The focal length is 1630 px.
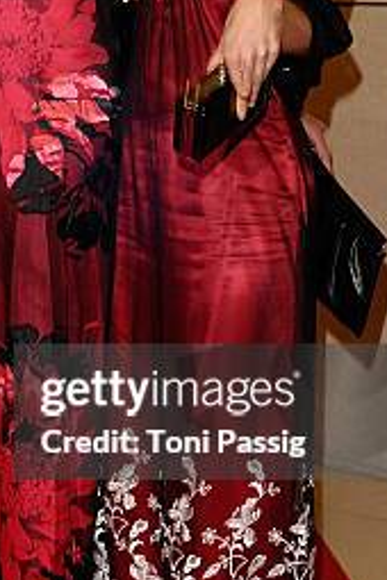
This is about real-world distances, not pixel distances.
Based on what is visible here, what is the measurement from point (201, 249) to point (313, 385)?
0.29 metres

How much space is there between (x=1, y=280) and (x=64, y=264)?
0.10 m

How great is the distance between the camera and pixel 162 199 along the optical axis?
2325 mm

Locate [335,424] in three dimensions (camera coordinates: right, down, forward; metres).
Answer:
(0.32, 0.30, 3.66)

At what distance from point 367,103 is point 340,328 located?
0.52 m

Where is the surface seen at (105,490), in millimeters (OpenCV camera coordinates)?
(-137, 311, 2553)

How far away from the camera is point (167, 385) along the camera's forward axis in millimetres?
2387

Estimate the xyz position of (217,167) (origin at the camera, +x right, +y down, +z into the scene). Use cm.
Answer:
(3, -17, 226)

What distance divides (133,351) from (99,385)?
4.3 inches

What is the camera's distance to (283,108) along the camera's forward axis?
2.29 metres

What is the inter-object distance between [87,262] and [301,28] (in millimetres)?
592

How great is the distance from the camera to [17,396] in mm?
2517

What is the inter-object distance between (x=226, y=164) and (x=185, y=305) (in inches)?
8.4

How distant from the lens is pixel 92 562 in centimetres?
260

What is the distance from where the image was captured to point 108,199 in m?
2.46

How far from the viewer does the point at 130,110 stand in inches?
93.9

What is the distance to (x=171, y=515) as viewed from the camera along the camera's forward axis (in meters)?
2.41

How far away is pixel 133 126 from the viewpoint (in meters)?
2.37
